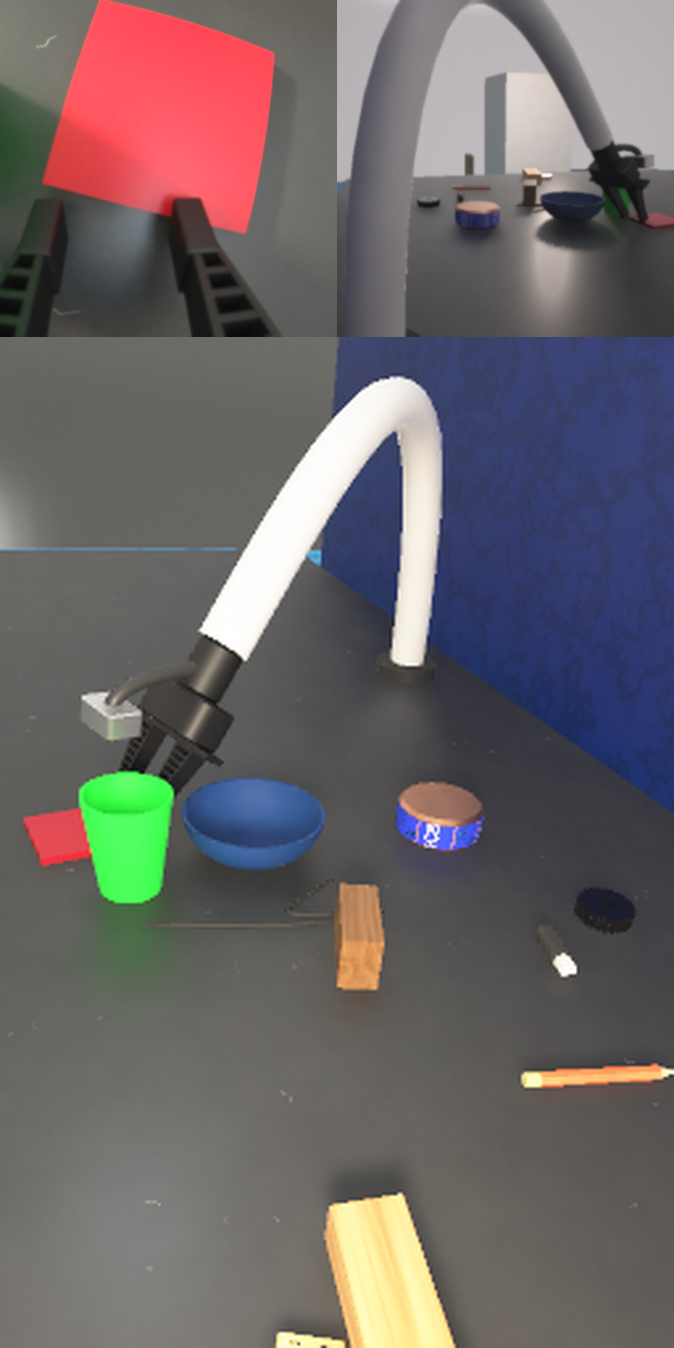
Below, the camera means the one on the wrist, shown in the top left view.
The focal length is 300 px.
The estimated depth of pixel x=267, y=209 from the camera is twelve centimetres.
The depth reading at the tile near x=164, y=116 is eleven centimetres.
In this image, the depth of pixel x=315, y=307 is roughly twelve centimetres.
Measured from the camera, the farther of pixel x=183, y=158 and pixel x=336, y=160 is pixel x=336, y=160.
